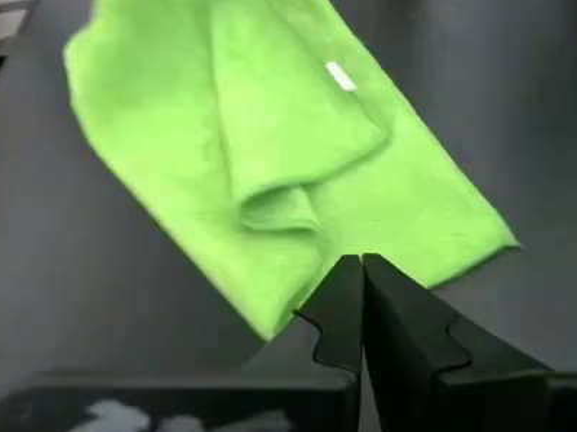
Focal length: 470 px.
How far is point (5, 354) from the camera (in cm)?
27.9
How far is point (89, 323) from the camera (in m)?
0.276
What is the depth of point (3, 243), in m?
0.323
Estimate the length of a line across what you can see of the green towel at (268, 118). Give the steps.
Physical size ≈ 18.1 cm
Opposite edges: (149, 213), (362, 45)
Size in pixels = √((362 - 149)² + (213 - 45)²) = 271 px
